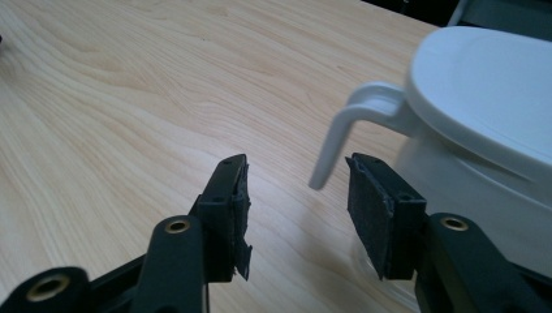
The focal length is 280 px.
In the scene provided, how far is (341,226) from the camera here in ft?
0.596

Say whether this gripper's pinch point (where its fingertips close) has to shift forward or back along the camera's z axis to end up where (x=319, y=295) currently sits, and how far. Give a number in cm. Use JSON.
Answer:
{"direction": "forward", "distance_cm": 4.2}

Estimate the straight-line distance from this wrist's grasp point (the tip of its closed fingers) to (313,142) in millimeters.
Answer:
120

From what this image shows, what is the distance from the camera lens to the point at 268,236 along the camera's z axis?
0.175 m

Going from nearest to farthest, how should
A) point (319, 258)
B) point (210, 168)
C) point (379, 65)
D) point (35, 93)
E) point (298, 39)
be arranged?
point (319, 258) < point (210, 168) < point (35, 93) < point (379, 65) < point (298, 39)

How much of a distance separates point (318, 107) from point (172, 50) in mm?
178

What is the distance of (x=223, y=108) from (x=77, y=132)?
0.118m

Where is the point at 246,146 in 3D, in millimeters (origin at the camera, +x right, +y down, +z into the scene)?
(-23, -7, 223)

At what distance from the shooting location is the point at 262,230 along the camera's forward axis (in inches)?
7.00

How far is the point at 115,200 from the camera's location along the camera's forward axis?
0.187 meters

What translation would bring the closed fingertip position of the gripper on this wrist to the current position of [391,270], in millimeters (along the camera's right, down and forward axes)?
(22, 23, -38)

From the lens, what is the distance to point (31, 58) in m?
0.292

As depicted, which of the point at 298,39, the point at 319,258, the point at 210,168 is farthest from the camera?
the point at 298,39

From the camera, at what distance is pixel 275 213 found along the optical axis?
186mm

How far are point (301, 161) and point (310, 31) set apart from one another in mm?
212

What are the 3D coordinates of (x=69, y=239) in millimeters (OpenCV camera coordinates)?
(-124, 50, 169)

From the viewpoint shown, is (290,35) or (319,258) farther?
(290,35)

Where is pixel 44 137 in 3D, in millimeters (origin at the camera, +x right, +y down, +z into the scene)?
(-181, -15, 221)

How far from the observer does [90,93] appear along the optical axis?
0.258 metres

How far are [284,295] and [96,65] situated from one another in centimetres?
28.5

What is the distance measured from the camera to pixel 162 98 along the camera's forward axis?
0.845ft

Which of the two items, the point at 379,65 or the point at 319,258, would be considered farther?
the point at 379,65

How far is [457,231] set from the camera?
64 millimetres

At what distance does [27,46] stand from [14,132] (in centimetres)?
14.4

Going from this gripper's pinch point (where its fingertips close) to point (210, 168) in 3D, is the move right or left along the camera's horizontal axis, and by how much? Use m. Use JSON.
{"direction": "left", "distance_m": 0.057}

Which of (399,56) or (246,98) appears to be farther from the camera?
(399,56)
